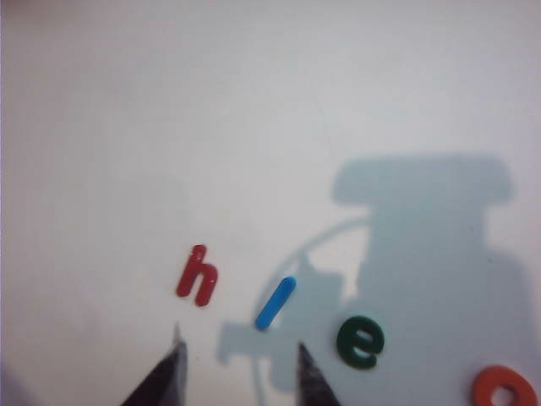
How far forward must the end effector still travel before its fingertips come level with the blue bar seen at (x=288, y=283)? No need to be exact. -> 9 centimeters
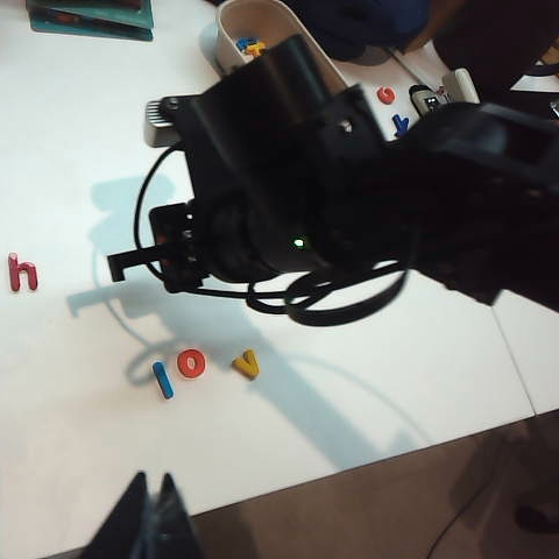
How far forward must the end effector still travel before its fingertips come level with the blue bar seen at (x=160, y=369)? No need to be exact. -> 29 centimeters
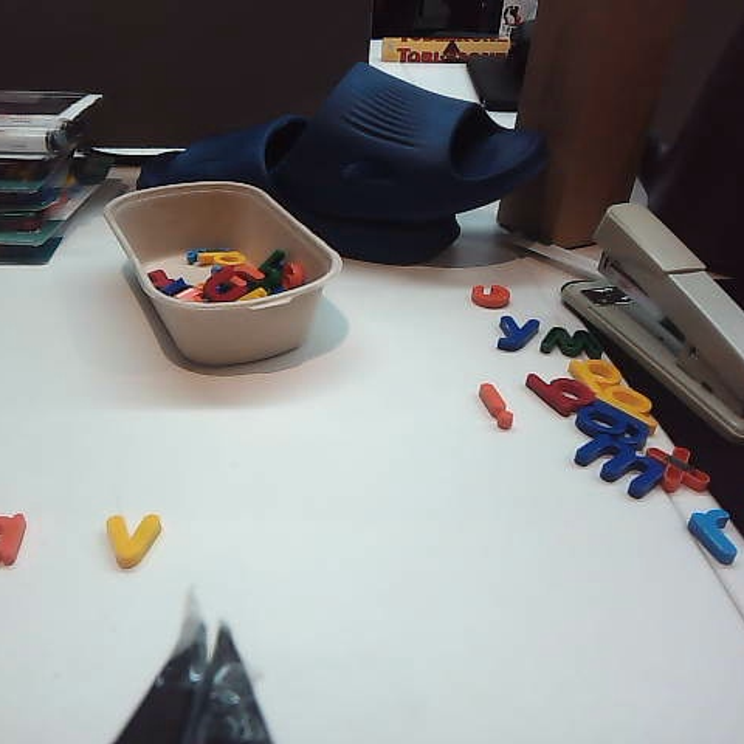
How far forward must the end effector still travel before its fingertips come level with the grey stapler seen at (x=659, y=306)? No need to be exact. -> 29 centimeters
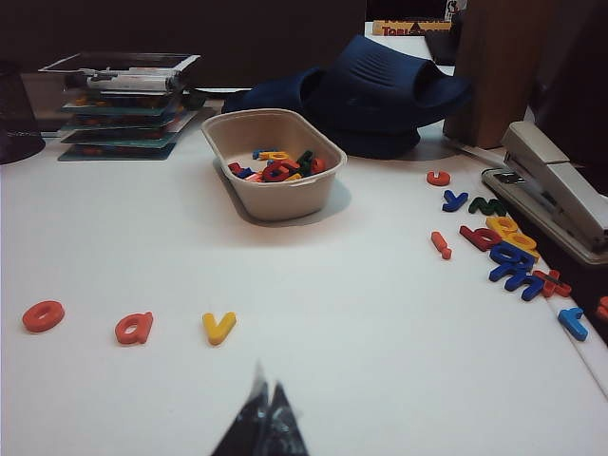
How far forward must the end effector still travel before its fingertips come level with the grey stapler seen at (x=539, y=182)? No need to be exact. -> 30 centimeters
